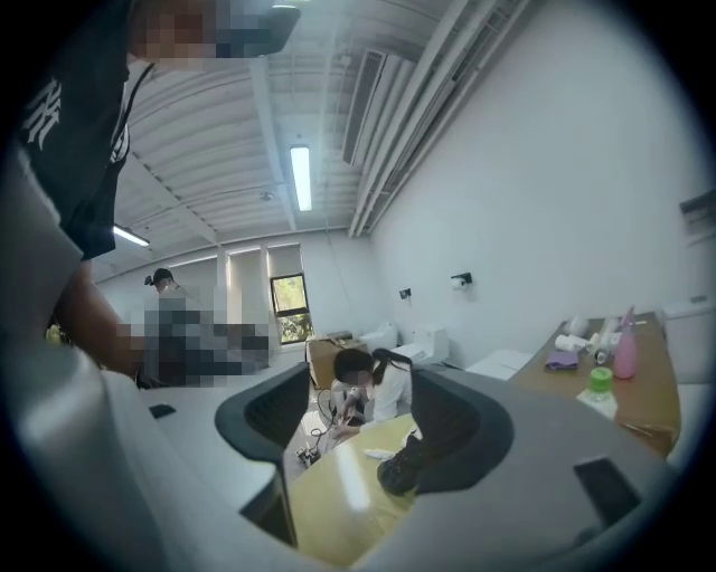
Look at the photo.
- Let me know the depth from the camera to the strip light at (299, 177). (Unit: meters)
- 1.516 m
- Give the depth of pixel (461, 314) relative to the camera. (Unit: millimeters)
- 1392 mm
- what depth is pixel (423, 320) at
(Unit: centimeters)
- 197.7 cm
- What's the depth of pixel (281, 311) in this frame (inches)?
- 114.9 in
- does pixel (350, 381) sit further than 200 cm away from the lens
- No
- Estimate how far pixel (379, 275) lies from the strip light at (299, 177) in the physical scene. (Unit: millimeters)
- 2048 mm
